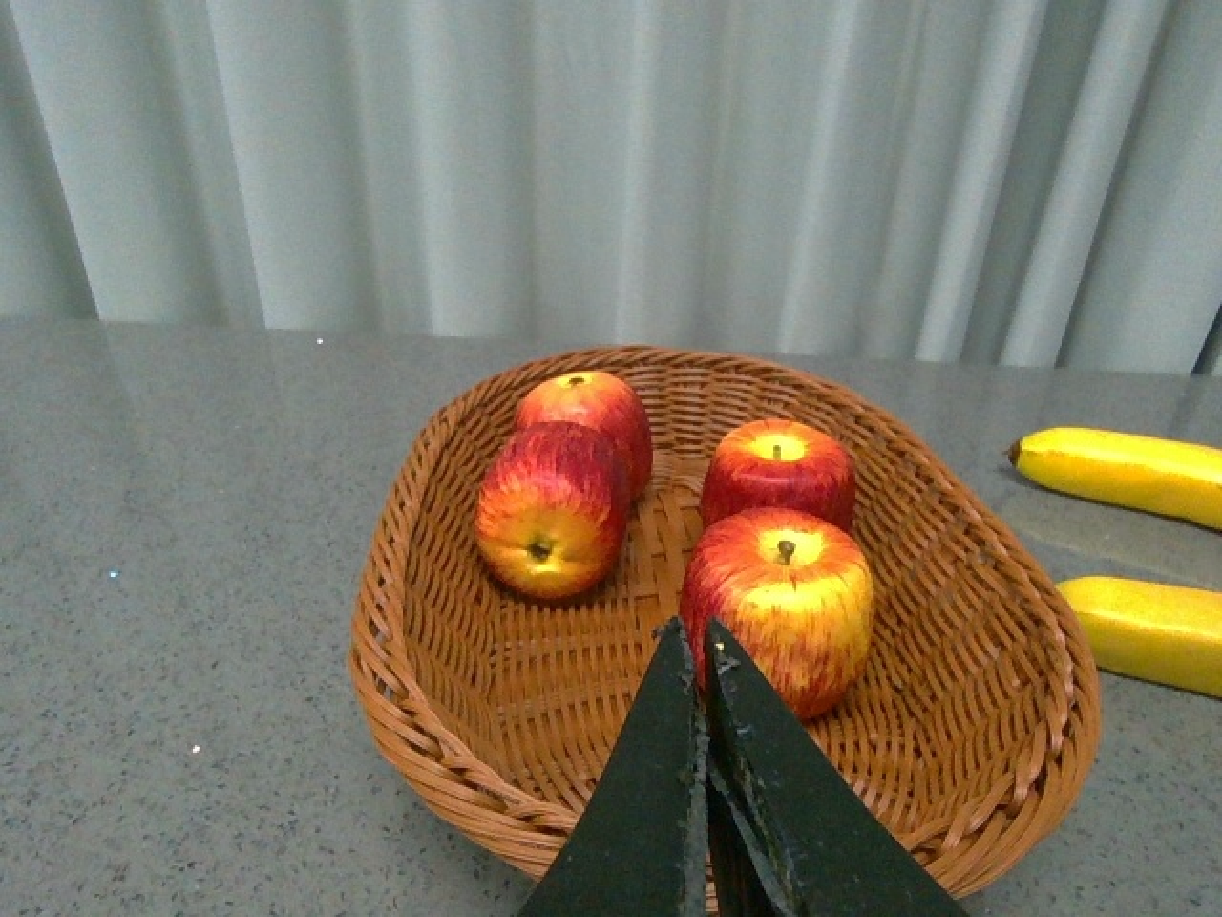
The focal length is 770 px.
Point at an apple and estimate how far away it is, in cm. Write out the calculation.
Pixel: (778, 574)
Edge pixels: (683, 577), (869, 636)
Apparent size = sqrt((869 - 683)**2 + (636 - 577)**2) = 195 px
True size ~ 6.5 cm
Depth = focal length * true size / apparent size = 770 * 6.5 / 195 = 25.7 cm
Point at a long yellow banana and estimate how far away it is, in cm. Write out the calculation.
Pixel: (1127, 469)
Edge pixels: (1111, 504), (1127, 435)
Apparent size = sqrt((1127 - 1111)**2 + (504 - 435)**2) = 71 px
True size ~ 4.1 cm
Depth = focal length * true size / apparent size = 770 * 4.1 / 71 = 44.5 cm
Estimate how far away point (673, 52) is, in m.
0.553
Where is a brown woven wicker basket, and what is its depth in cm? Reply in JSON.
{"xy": [493, 696], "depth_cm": 28.1}
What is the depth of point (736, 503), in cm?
32.1
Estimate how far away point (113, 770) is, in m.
0.262
